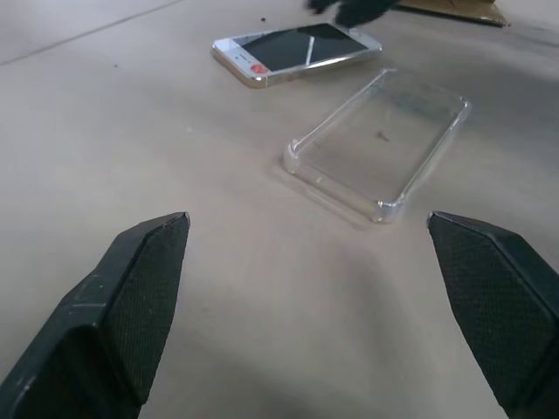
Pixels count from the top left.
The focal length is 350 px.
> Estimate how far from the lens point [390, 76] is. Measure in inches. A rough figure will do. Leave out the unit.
9
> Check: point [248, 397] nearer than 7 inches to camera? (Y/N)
Y
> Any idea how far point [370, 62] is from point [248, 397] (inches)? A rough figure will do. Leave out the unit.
9
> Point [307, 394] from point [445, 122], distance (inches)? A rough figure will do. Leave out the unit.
7
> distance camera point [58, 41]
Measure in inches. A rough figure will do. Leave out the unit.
9
